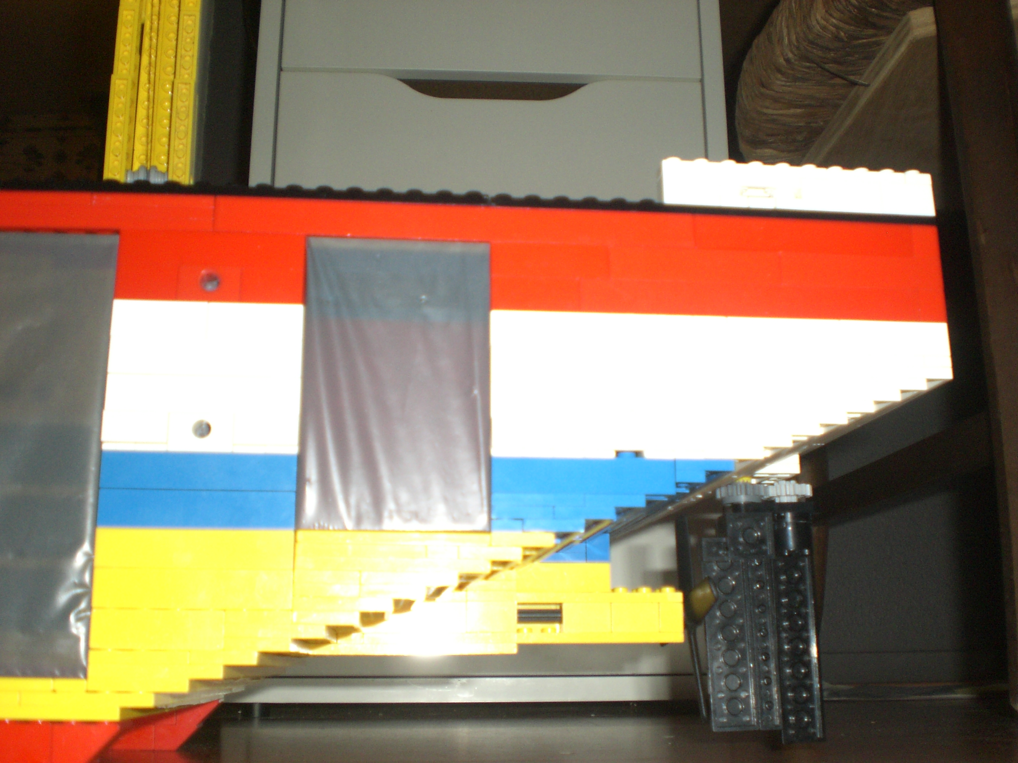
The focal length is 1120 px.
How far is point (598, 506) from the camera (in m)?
0.29
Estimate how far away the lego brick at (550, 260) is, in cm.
30.2
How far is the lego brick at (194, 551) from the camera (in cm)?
27.7
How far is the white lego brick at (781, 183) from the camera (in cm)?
31.6
